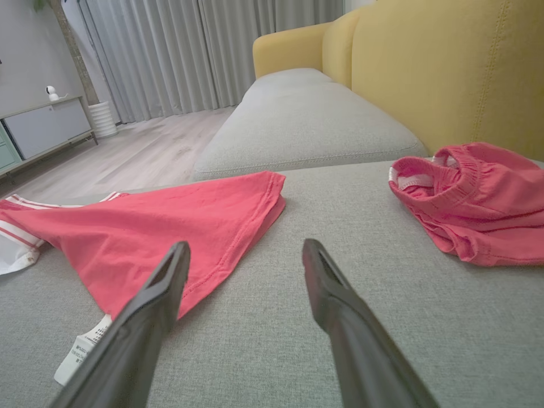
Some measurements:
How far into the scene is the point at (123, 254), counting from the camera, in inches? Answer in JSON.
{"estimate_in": 9.9}

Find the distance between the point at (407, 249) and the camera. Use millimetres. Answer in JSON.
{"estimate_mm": 257}

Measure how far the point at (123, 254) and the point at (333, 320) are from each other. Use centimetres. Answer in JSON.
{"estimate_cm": 23.8}

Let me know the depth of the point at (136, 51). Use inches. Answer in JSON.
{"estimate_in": 137.2}

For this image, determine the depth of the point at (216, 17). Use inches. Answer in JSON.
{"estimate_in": 131.3}

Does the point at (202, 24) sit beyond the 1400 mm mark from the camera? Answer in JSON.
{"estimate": true}

